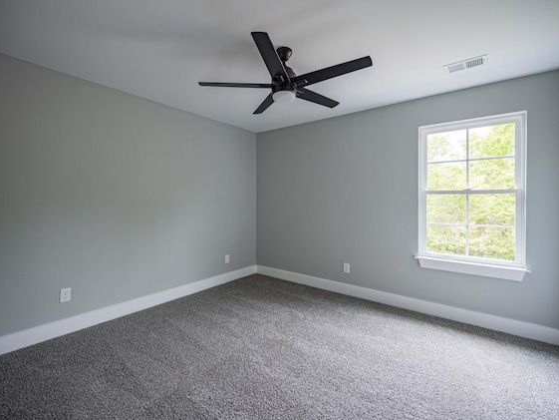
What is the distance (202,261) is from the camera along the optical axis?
391 cm

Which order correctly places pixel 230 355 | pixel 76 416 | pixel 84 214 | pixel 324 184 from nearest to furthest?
pixel 76 416 → pixel 230 355 → pixel 84 214 → pixel 324 184

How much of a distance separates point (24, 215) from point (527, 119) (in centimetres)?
468

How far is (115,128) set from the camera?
2983 mm

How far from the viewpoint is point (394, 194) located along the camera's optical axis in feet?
10.9

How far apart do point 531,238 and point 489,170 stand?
76 cm

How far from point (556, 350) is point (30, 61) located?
524 cm

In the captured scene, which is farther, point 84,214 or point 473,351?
point 84,214

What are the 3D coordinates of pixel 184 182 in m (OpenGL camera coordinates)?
(-1.28, 0.38, -3.67)

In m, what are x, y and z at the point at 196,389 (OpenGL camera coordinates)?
(-0.56, -1.22, -1.84)

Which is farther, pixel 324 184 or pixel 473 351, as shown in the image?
pixel 324 184

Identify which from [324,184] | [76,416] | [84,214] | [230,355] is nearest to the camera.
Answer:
[76,416]

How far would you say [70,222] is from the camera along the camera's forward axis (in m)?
2.66

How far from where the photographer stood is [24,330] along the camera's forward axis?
2372 millimetres

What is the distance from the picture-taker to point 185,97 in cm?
318

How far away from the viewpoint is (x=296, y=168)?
426 centimetres

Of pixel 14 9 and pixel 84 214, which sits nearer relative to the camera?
pixel 14 9

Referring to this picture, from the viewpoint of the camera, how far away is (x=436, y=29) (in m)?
1.91

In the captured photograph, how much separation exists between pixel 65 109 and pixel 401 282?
160 inches

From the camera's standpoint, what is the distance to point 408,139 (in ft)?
10.6

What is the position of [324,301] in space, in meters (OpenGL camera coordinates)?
(0.58, -1.18, -3.47)

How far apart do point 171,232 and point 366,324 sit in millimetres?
2584

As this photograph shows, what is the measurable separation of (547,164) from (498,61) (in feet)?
3.42
